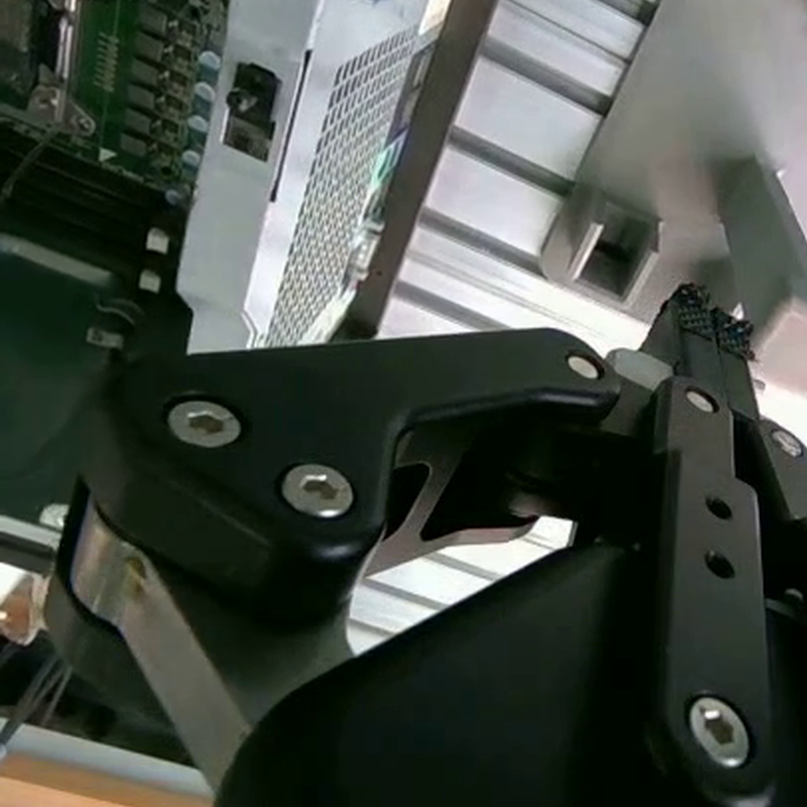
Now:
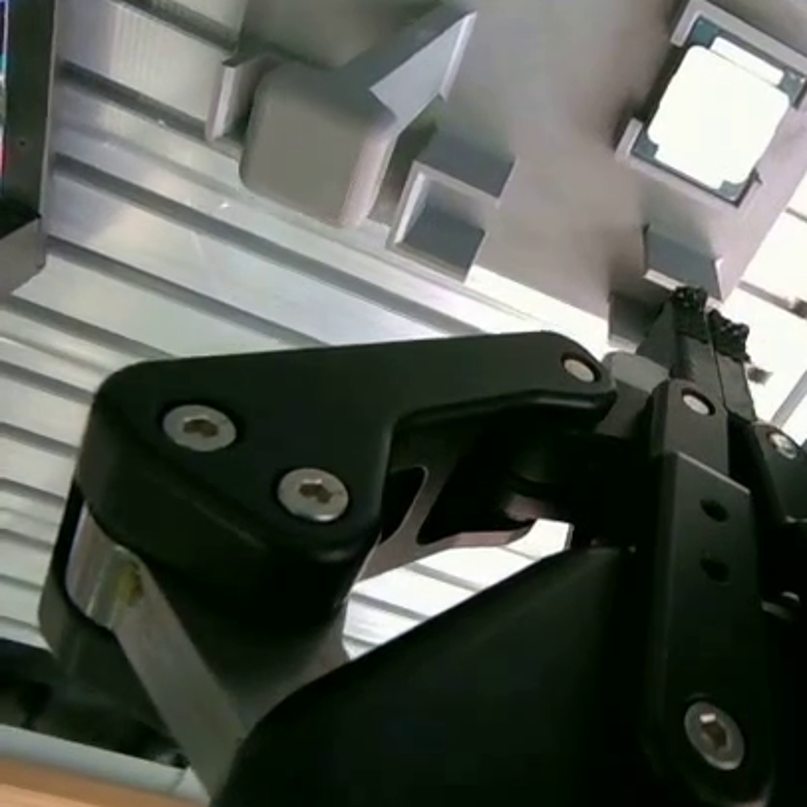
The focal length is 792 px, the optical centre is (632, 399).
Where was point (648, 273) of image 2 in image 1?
out of view
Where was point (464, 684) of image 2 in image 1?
on the gripper
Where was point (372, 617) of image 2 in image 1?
hidden
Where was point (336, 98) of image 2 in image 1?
out of view
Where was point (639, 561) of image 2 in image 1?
on the gripper
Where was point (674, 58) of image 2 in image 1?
out of view
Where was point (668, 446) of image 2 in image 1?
on the gripper
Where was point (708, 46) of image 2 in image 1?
out of view
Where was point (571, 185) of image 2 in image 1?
out of view
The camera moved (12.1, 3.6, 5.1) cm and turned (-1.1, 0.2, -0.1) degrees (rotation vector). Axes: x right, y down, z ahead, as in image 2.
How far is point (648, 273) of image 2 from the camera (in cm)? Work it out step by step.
In image 1: out of view, so can't triangulate
Depth by eye ≈ 30.2 cm
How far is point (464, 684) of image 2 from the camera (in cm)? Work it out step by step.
In image 1: it moves with the camera, so can't triangulate
Depth by eye ≈ 6.5 cm
